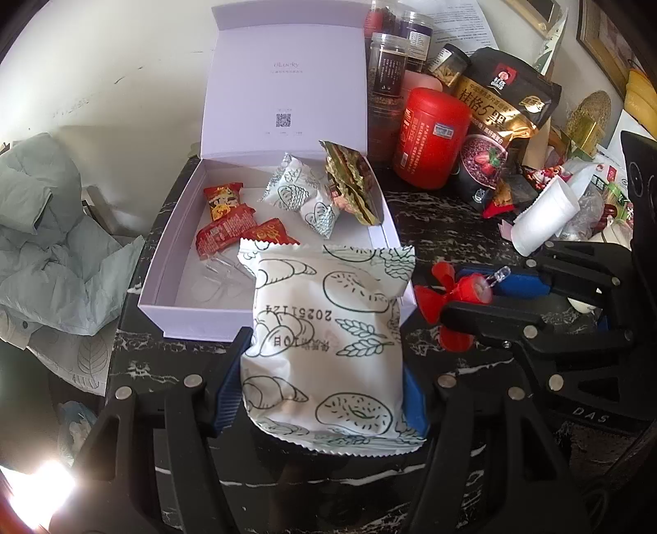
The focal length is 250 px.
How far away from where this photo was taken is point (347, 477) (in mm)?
146

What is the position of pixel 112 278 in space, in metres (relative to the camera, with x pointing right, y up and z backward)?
(-0.514, -0.038, -0.464)

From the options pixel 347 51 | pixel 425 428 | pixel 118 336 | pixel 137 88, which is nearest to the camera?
pixel 425 428

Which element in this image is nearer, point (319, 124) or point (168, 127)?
point (319, 124)

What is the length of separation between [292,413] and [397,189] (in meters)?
0.365

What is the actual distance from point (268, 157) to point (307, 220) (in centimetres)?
10.5

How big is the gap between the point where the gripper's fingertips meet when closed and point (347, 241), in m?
0.174

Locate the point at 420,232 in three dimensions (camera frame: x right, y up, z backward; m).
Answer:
(0.133, 0.041, -0.317)

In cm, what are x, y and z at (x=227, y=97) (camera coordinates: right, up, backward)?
(-12.7, 22.5, -27.2)

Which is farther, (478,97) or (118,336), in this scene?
(478,97)

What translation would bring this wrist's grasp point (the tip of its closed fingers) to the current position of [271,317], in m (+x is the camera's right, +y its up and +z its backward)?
(-0.018, 0.015, 0.042)

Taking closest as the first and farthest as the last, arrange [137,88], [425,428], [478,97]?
[425,428]
[478,97]
[137,88]

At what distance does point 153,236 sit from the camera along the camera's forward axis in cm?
28.0

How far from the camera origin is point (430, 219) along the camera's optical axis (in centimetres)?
33.5

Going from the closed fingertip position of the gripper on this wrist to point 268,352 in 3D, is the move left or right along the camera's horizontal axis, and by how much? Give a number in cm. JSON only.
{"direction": "left", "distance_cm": 1.8}

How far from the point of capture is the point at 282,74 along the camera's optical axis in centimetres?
27.1

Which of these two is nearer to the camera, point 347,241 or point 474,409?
point 474,409

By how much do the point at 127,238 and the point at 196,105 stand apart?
475mm

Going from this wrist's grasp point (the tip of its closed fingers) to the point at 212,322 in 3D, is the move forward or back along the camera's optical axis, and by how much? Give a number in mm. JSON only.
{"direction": "forward", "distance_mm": 48}

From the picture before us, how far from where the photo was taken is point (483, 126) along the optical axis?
297 millimetres

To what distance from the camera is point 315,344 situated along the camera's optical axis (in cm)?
8.5

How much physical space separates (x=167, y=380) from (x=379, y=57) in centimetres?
47.3

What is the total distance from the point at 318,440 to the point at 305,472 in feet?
0.397

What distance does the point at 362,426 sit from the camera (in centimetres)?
7.6

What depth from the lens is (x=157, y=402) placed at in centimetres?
6.2

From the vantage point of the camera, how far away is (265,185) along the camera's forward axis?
33.8cm

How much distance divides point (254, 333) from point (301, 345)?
0.020m
